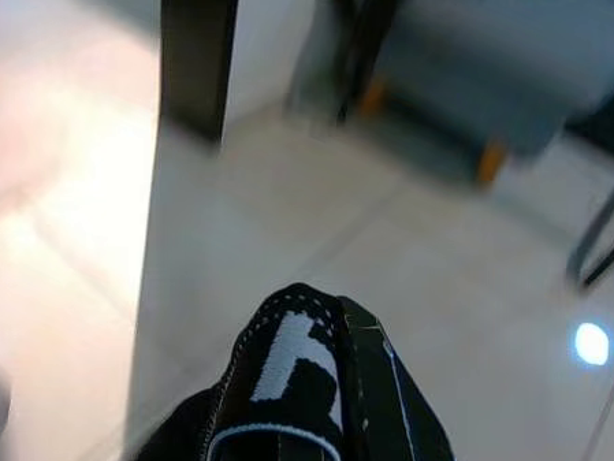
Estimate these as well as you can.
1. distance camera the spot at pixel 59,420
A. 143.6 centimetres
B. 77.9 centimetres
C. 42.2 centimetres
B.
2. In this picture, how far from the camera is the spot at pixel 23,237?
A. 12.6 centimetres
B. 24.5 centimetres
C. 93.4 centimetres
D. 47.9 centimetres
C.
3. If I'm looking through this camera, how far away is the spot at pixel 104,361?
A. 84.3 centimetres
B. 158.0 centimetres
A.
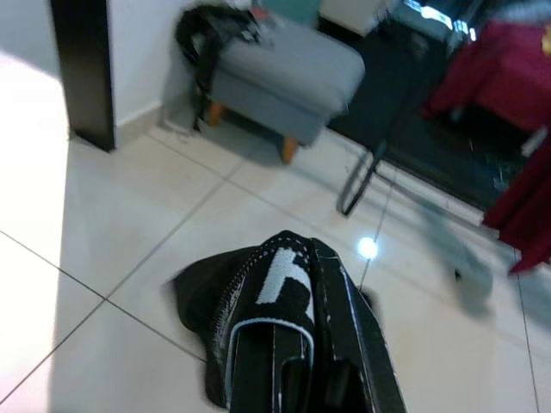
4. distance camera the spot at pixel 28,345
A. 138.7 centimetres
B. 71.3 centimetres
B.
5. In this picture, how far from the camera is the spot at pixel 81,151?
A. 293.8 centimetres
B. 176.1 centimetres
C. 63.3 centimetres
D. 105.5 centimetres
D.
6. If I'm looking through this camera, how far away is the spot at pixel 140,97?
A. 192.6 centimetres
B. 108.2 centimetres
C. 609.7 centimetres
D. 342.7 centimetres
B.
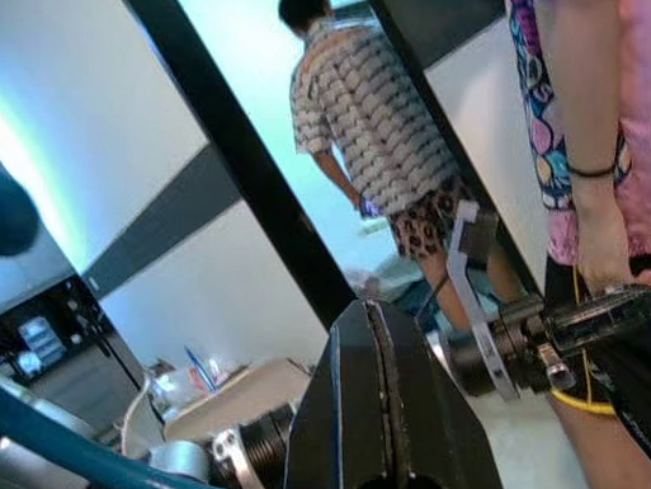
7. distance camera the spot at pixel 590,13
A. 50.0 centimetres
B. 157.4 centimetres
C. 88.7 centimetres
D. 279.3 centimetres
A.
8. In this picture, how far from the camera is the spot at pixel 18,410?
A. 7.6 centimetres
B. 4.7 centimetres
C. 12.1 centimetres
D. 19.3 centimetres
A.
9. If I'm looking through this camera, how far away is the spot at pixel 404,339?
A. 28.8 centimetres
B. 8.7 centimetres
C. 15.8 centimetres
D. 52.4 centimetres
B.
